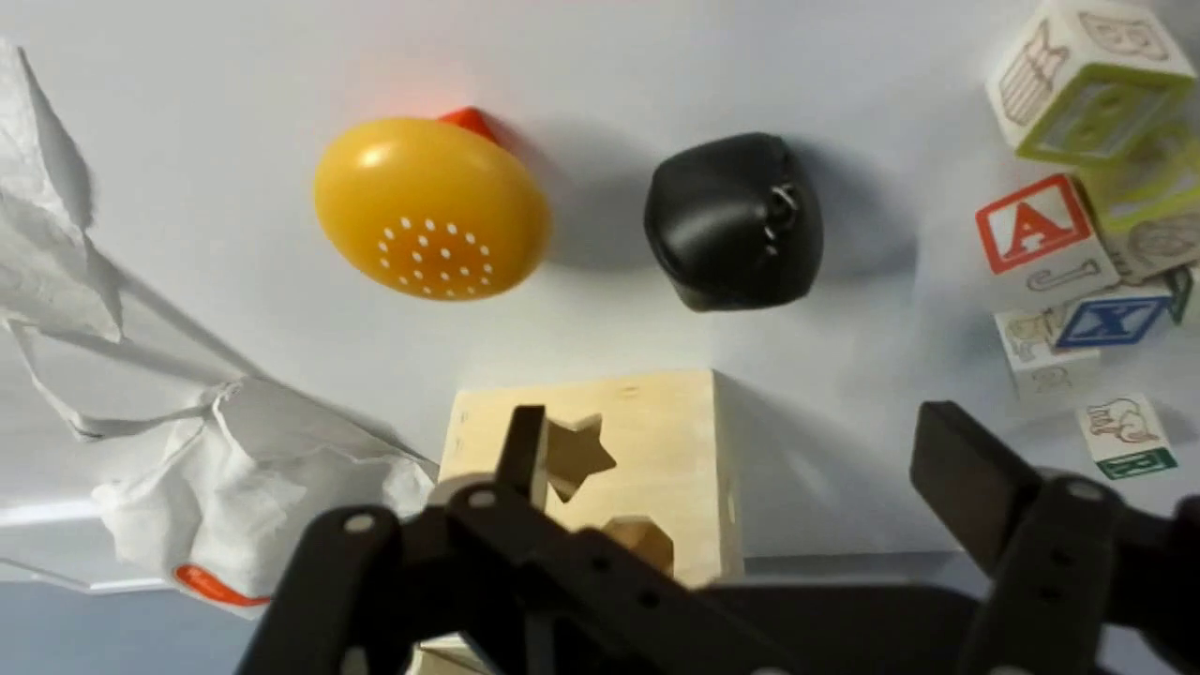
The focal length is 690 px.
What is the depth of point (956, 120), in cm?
21.8
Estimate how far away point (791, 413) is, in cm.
37.8
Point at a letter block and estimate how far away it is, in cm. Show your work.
Position in the image: (1043, 249)
Opposite edges: (1011, 194), (1060, 304)
Size in pixels = sqrt((1060 - 1011)**2 + (304 - 194)**2) = 120 px
Actual size ~ 4.1 cm
Distance from the camera = focal length * actual size / size in pixels = 690 * 4.1 / 120 = 23.6 cm
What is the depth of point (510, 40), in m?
0.205
